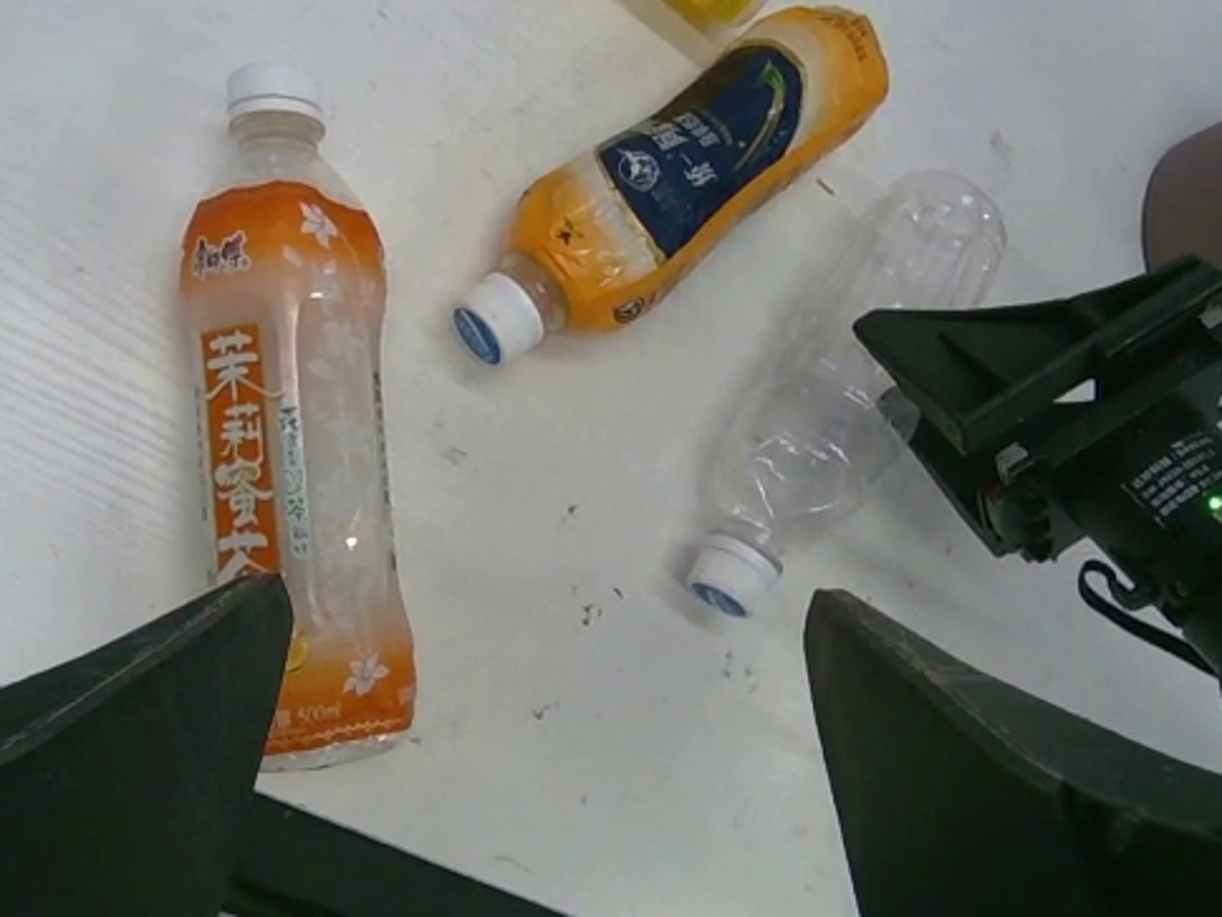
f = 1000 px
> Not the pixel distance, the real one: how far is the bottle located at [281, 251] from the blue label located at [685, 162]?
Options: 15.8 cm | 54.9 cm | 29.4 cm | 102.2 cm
15.8 cm
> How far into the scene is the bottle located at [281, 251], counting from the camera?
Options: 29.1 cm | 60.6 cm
29.1 cm
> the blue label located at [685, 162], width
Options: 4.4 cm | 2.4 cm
4.4 cm
